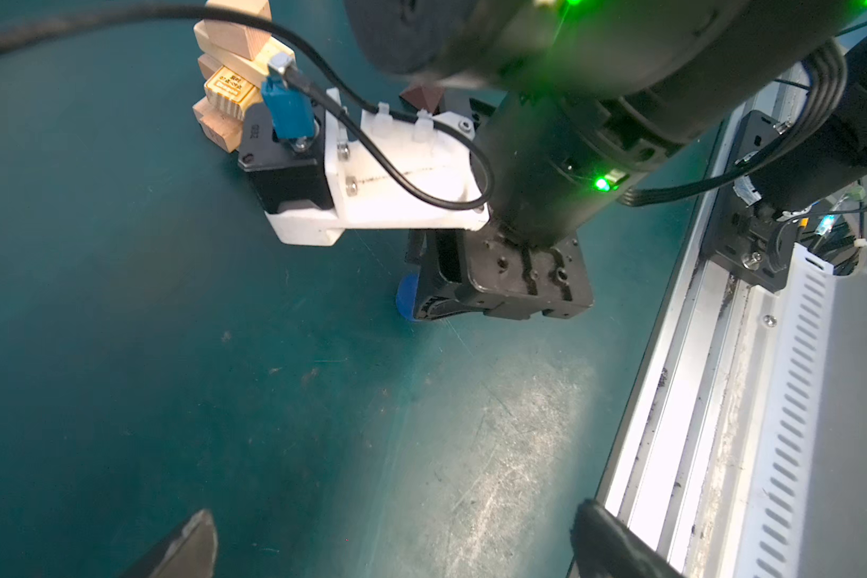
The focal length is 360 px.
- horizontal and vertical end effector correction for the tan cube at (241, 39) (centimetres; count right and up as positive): [-8.6, +13.0]
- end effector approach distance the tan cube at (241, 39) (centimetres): 20.0
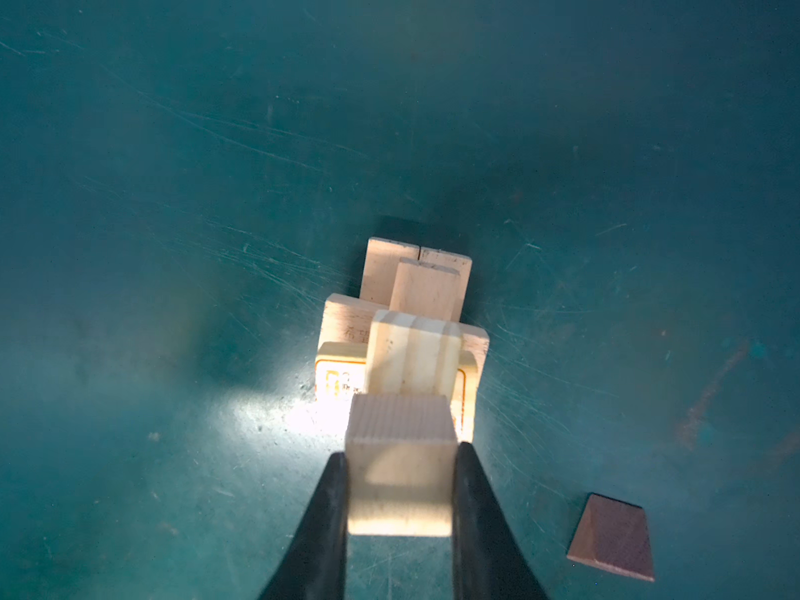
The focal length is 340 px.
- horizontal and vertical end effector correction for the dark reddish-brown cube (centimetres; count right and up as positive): [+11.9, -10.4]
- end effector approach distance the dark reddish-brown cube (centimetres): 3.3
